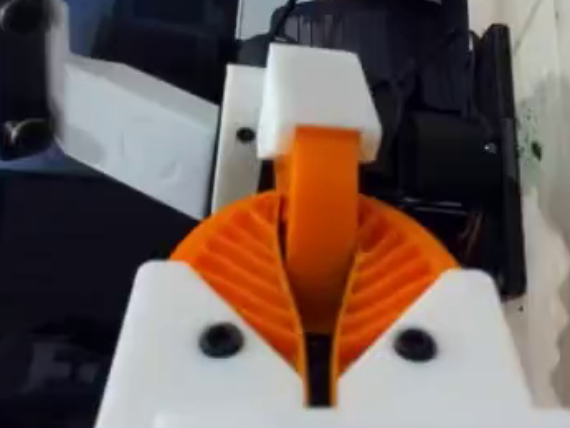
<question>Is the spot at pixel column 76, row 245 at less than 0.9 m from the camera? Yes or no?</question>
<answer>no</answer>
<question>I'd like the distance from the camera to the spot at pixel column 75, row 268.</question>
<answer>1.72 m</answer>
<question>Depth of the spot at pixel column 71, row 346 from the viewer?</question>
<answer>1.15 m</answer>
<question>At what distance from the camera does the spot at pixel column 76, row 223 appear?</question>
<answer>1.75 m</answer>
<question>Checking: how far is the spot at pixel column 251, row 171 from my camera right now?</question>
<answer>0.25 m</answer>
